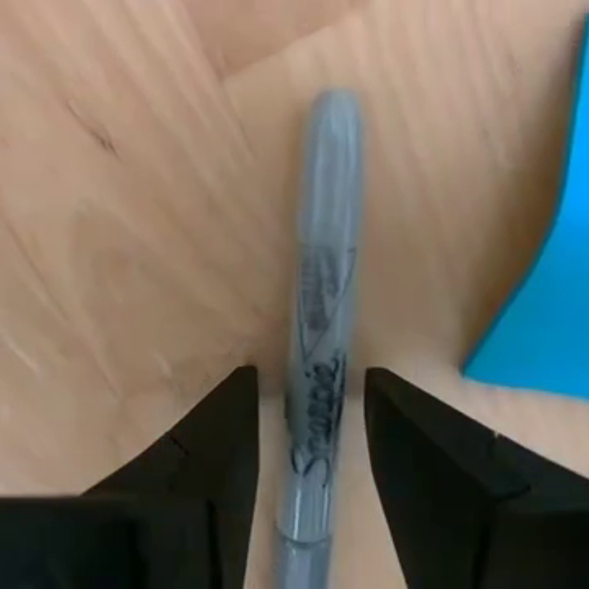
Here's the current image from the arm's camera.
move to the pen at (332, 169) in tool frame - right: 0.1in, up: 1.7in and back: 0.1in
